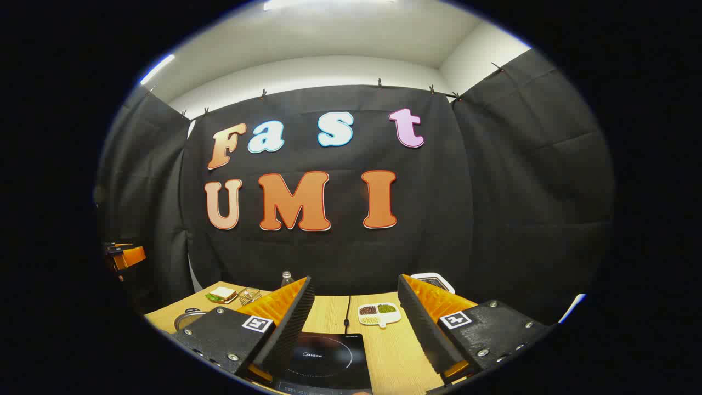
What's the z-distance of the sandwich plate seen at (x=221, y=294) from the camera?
20.1 inches.
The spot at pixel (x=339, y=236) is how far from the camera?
32.2 inches.
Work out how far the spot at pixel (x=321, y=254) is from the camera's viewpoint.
31.9 inches.
